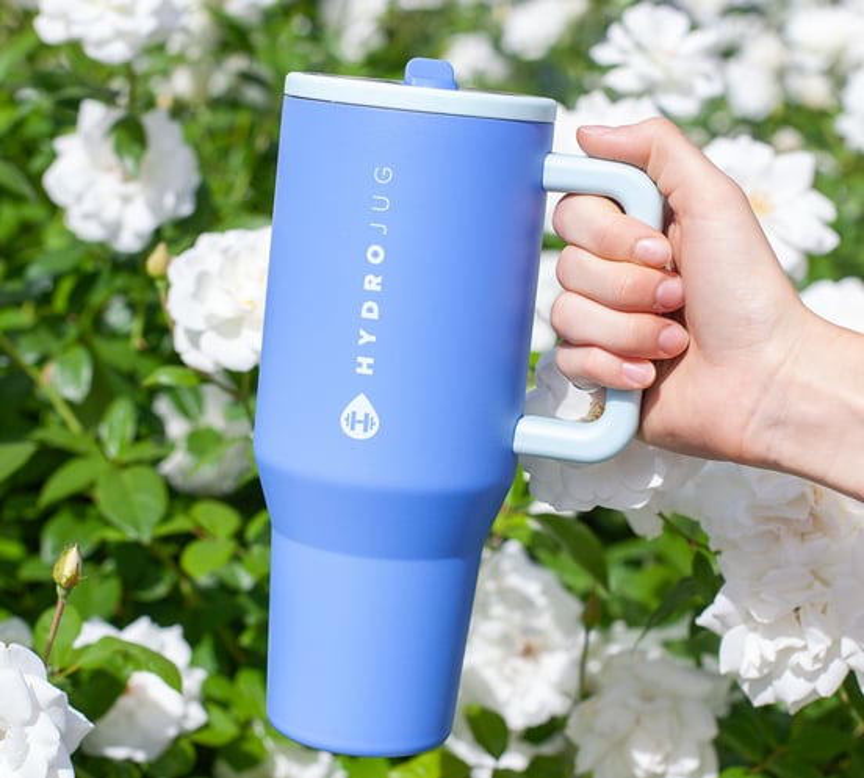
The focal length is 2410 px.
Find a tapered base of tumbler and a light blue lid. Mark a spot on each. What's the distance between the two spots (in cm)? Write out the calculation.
Tapered base of tumbler: pixel (367, 647), depth ≈ 88.2 cm
Light blue lid: pixel (423, 93), depth ≈ 83.3 cm
Gap in the image plane ≈ 19.7 cm
Depth gap = 88.2 − 83.3 = 4.9 cm
Total distance = √(gap in the image plane² + depth gap²) = √(19.7² + 4.9²) = 20.3 cm
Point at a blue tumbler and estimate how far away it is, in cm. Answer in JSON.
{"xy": [404, 384], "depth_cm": 85.0}
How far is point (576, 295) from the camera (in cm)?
89.6
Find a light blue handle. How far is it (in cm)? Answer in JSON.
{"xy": [617, 401], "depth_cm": 89.3}
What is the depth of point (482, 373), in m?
0.862
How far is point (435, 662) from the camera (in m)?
0.897
